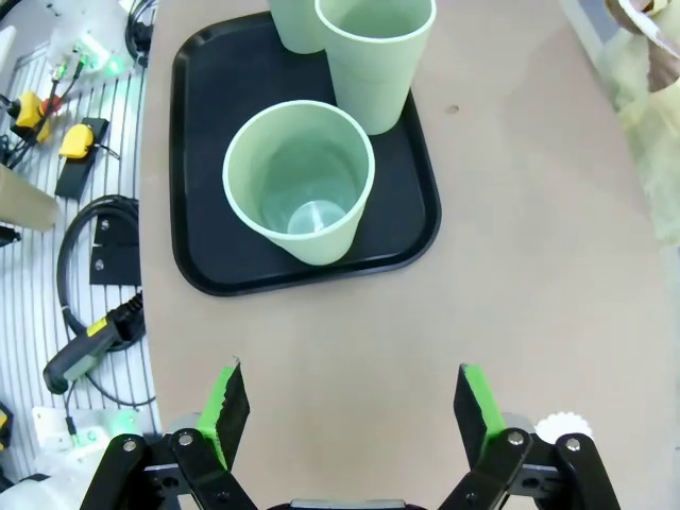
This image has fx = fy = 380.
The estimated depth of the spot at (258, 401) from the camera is 35 centimetres.
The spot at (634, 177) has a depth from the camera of 37 centimetres.
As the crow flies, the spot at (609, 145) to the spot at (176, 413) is 58 centimetres.
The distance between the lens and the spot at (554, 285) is 36 centimetres.
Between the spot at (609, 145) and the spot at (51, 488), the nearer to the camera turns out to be the spot at (51, 488).
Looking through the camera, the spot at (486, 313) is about 35 centimetres away.
